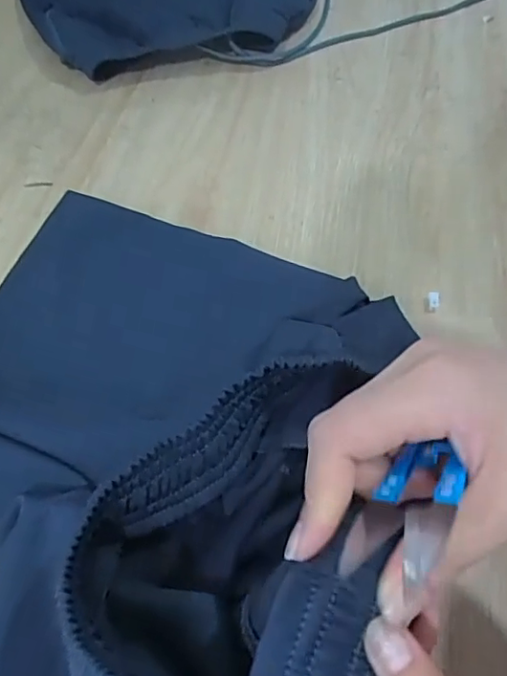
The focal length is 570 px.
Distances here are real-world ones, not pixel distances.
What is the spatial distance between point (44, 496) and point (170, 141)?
1.022 ft

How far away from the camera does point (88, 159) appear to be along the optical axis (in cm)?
48.1

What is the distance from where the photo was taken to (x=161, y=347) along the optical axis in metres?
0.372

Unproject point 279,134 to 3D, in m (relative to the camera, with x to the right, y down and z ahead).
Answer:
(0.023, -0.175, 0.473)

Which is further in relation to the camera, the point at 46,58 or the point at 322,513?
the point at 46,58

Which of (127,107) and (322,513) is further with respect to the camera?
(127,107)

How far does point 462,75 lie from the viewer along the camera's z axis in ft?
1.673

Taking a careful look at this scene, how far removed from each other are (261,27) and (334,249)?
0.263 metres

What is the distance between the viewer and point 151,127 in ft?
1.624

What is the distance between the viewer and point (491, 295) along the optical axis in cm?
39.0

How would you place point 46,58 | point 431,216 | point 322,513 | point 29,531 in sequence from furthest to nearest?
point 46,58, point 431,216, point 29,531, point 322,513

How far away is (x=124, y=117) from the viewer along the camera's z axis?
50.1 centimetres

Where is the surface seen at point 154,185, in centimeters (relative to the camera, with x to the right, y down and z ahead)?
(-8.2, -12.8, 46.4)

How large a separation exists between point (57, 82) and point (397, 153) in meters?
0.333

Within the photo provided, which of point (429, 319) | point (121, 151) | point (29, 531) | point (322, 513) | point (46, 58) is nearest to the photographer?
point (322, 513)

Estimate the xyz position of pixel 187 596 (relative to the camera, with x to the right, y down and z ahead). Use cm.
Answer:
(-2.7, 10.6, 25.1)

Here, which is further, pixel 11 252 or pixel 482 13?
pixel 482 13

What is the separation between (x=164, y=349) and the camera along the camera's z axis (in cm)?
37.1

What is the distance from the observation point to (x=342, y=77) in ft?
1.710

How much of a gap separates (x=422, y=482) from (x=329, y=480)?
45 mm

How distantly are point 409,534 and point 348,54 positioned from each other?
0.493 m

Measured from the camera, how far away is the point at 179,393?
358mm

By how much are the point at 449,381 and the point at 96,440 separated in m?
0.223
